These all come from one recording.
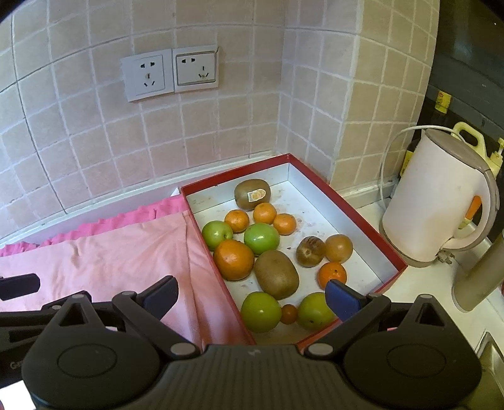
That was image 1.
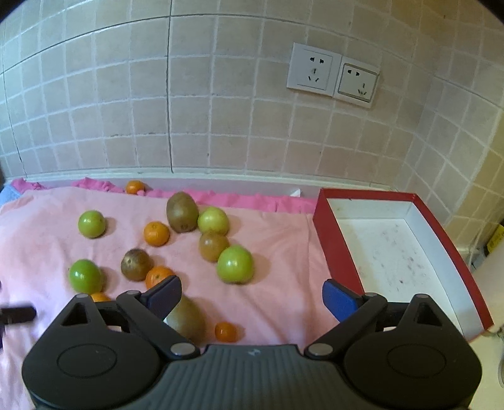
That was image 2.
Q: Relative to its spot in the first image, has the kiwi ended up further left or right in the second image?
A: Left
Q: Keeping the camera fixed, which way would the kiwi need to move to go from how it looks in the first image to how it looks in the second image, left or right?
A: Left
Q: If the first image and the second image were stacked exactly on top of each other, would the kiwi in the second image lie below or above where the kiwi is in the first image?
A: Above
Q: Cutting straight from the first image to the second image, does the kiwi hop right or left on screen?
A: Left
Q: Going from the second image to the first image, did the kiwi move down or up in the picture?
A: Down
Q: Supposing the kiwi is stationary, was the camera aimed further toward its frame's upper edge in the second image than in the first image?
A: No
